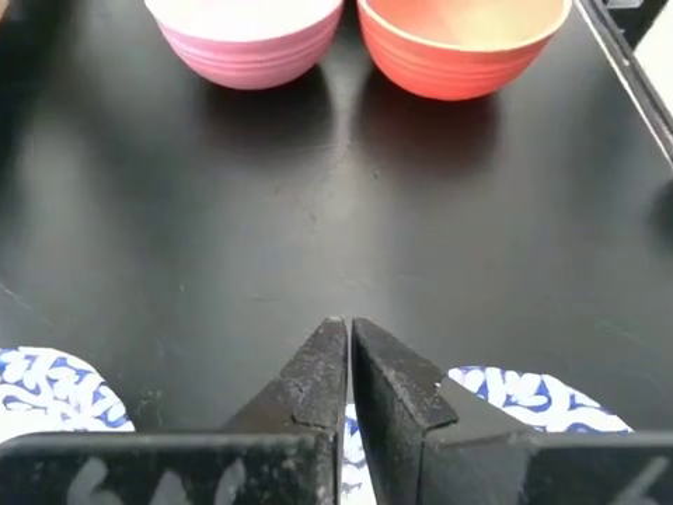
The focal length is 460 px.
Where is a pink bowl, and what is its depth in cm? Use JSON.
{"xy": [251, 42], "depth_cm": 29.5}
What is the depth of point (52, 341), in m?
0.27
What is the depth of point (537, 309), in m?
0.28
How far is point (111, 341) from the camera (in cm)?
26.9
